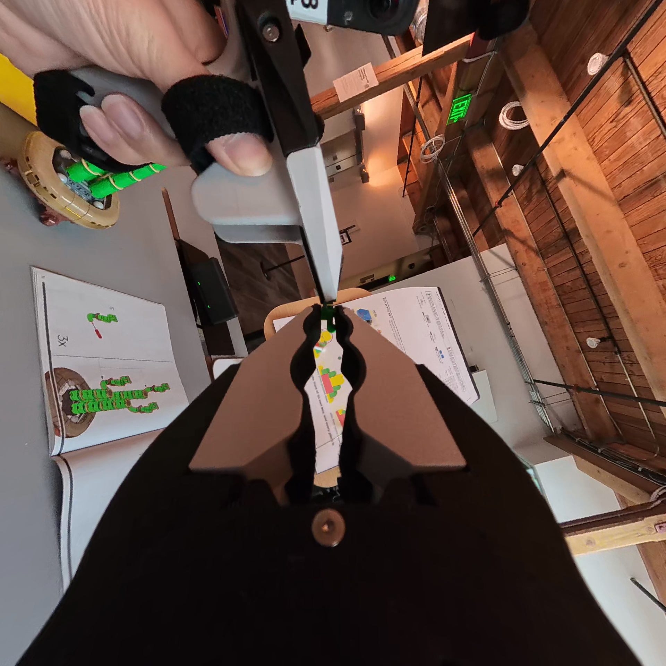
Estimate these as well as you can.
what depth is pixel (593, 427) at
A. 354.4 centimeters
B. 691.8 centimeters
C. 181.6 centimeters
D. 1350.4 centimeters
A
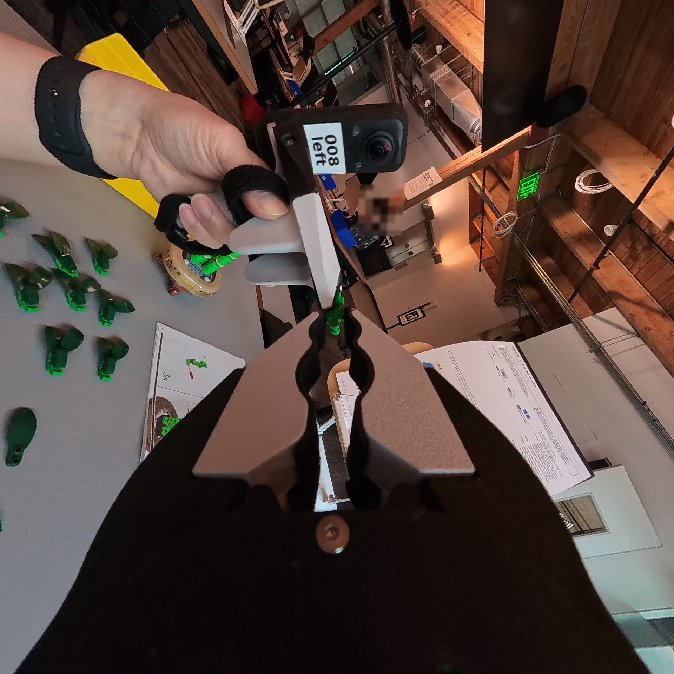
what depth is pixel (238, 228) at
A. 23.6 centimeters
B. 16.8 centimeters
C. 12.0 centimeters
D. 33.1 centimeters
B
